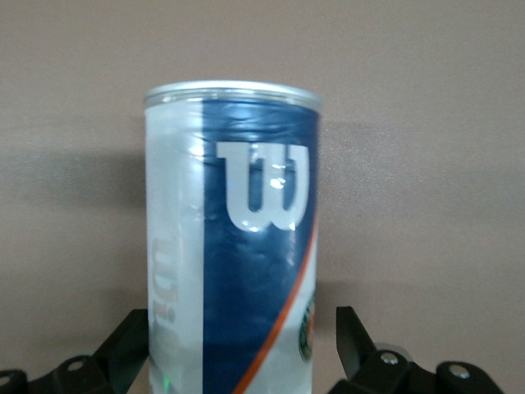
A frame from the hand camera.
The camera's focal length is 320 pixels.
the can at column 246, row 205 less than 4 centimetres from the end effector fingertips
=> no
